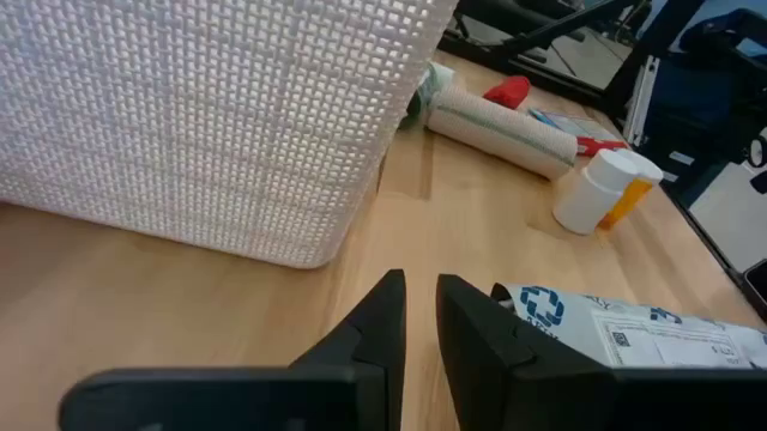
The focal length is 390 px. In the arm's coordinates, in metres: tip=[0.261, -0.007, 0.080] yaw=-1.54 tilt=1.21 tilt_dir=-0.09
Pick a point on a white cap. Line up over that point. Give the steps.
White cap: at (611, 169)
Going straight down, the gripper lands at: (343, 418)
Error right in the image: about 0.189 m
Error up in the image: about 0.189 m
Image right, in the arm's axes = (cos(yaw), sin(yaw)) = (cos(-1.54), sin(-1.54)) = (0.031, -1.000)
Image up, in the arm's axes = (-sin(yaw), cos(yaw)) = (1.000, 0.031)
Move = error right * image right + error up * image up = 0.189 * (0.031, -1.000) + 0.189 * (1.000, 0.031) = (0.195, -0.183) m
Goal = tip + move = (0.261, -0.007) + (0.195, -0.183) = (0.456, -0.190) m
Distance to move = sqrt(0.195^2 + (-0.183)^2) = 0.267 m
Lined up before moving (within 0.02 m)? 0.267 >= 0.02, so no
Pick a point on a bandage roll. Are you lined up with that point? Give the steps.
Bandage roll: at (491, 127)
Going straight down, the gripper lands at: (343, 418)
Error right in the image: about 0.119 m
Error up in the image: about 0.277 m
Image right, in the arm's axes = (cos(yaw), sin(yaw)) = (cos(-1.54), sin(-1.54)) = (0.031, -1.000)
Image up, in the arm's axes = (-sin(yaw), cos(yaw)) = (1.000, 0.031)
Move = error right * image right + error up * image up = 0.119 * (0.031, -1.000) + 0.277 * (1.000, 0.031) = (0.281, -0.110) m
Goal = tip + move = (0.261, -0.007) + (0.281, -0.110) = (0.542, -0.117) m
Distance to move = sqrt(0.281^2 + (-0.110)^2) = 0.302 m
Lined up (within 0.02 m)? 0.302 >= 0.02, so no
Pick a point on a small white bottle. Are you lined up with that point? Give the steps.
Small white bottle: at (584, 204)
Going straight down, the gripper lands at: (343, 418)
Error right in the image: about 0.186 m
Error up in the image: about 0.185 m
Image right, in the arm's axes = (cos(yaw), sin(yaw)) = (cos(-1.54), sin(-1.54)) = (0.031, -1.000)
Image up, in the arm's axes = (-sin(yaw), cos(yaw)) = (1.000, 0.031)
Move = error right * image right + error up * image up = 0.186 * (0.031, -1.000) + 0.185 * (1.000, 0.031) = (0.191, -0.180) m
Goal = tip + move = (0.261, -0.007) + (0.191, -0.180) = (0.452, -0.187) m
Distance to move = sqrt(0.191^2 + (-0.180)^2) = 0.262 m
Lined up (within 0.02 m)? 0.262 >= 0.02, so no
